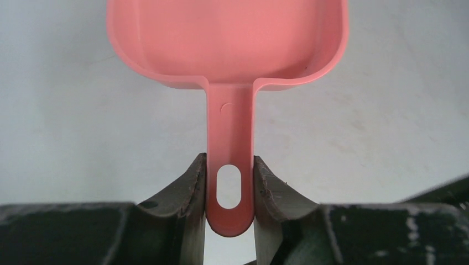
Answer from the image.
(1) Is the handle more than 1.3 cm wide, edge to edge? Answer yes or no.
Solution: Yes.
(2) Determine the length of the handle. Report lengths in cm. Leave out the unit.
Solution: 8.0
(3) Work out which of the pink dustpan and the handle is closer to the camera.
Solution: handle
